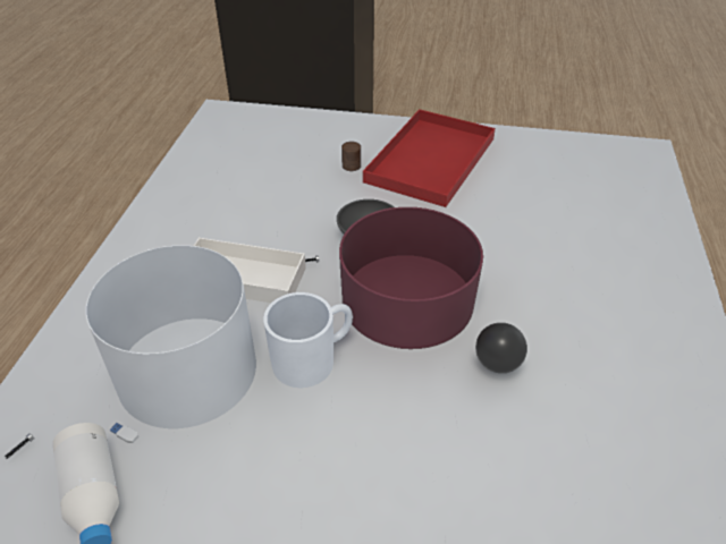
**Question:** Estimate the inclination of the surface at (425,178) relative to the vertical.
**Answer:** 90 deg

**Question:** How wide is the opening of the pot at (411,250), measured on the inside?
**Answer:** 192 millimetres

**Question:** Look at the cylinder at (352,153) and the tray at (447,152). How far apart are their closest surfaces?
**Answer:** 25 millimetres

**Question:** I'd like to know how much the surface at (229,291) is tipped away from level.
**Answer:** 90 deg

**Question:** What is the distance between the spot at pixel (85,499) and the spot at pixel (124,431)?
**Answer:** 124 millimetres

